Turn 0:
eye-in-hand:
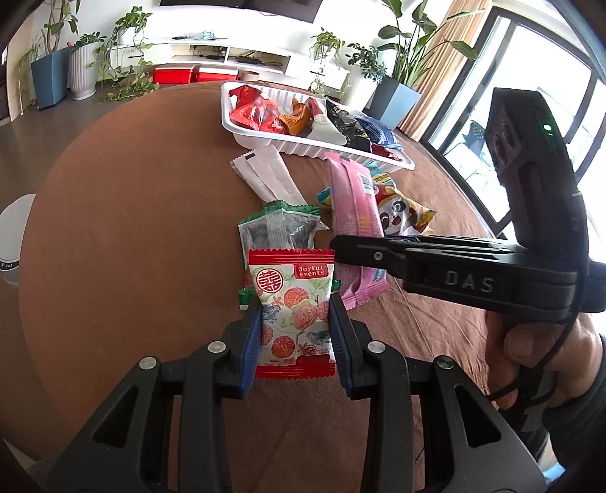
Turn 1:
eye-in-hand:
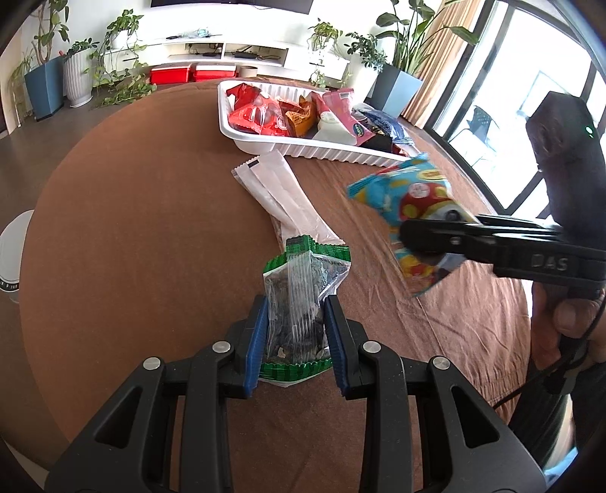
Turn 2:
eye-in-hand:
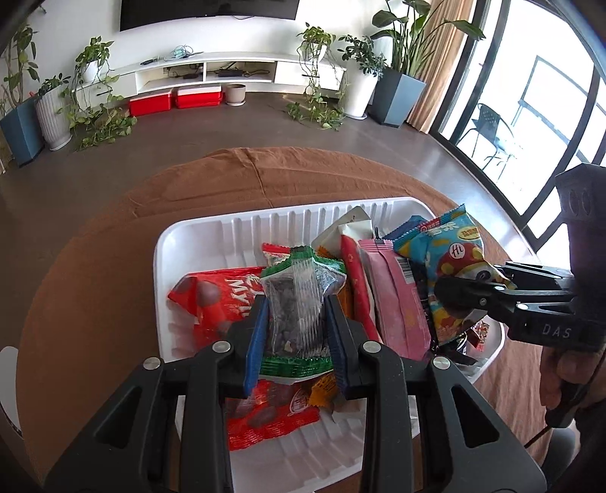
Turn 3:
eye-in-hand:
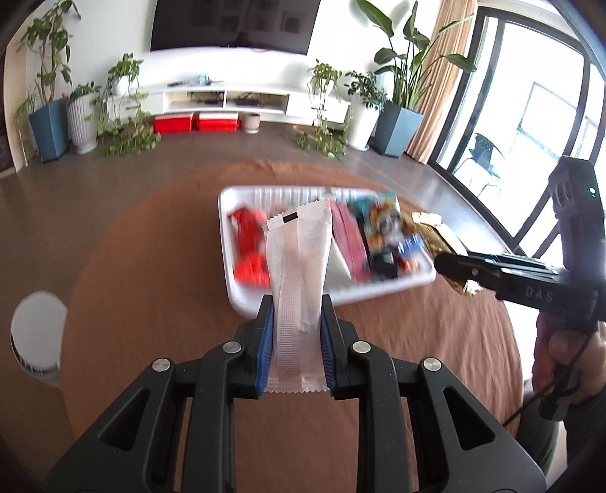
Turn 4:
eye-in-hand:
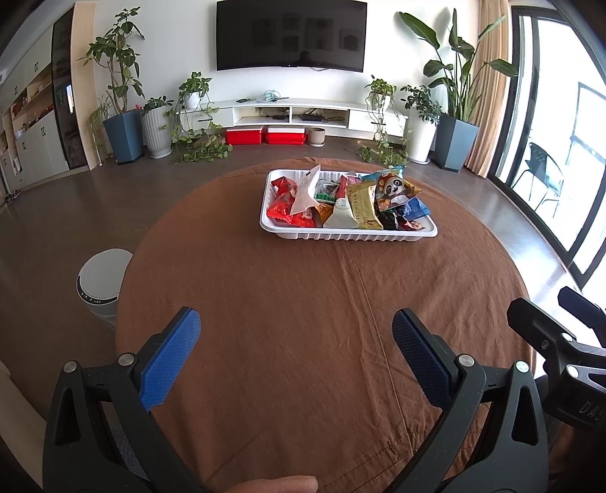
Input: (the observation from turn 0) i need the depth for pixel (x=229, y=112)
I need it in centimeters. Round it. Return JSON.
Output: {"value_cm": 22}
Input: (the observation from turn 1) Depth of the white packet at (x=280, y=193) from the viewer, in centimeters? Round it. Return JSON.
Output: {"value_cm": 17}
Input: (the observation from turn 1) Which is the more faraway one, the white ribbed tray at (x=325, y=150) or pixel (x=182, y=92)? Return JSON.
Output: {"value": "pixel (x=182, y=92)"}
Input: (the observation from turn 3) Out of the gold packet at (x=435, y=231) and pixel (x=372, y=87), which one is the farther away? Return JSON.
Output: {"value": "pixel (x=372, y=87)"}
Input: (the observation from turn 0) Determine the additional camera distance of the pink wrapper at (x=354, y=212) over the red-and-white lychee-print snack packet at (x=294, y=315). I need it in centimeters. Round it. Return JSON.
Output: {"value_cm": 5}
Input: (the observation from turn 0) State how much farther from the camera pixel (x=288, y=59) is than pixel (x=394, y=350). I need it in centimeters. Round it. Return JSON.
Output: {"value_cm": 134}
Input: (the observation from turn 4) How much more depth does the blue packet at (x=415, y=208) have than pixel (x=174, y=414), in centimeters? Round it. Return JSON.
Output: {"value_cm": 20}
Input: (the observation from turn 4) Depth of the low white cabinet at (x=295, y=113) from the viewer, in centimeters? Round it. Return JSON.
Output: {"value_cm": 187}
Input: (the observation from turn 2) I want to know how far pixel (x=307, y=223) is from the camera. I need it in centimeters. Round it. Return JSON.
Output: {"value_cm": 20}
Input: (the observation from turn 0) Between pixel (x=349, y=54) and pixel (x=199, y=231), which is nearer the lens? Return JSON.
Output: {"value": "pixel (x=199, y=231)"}
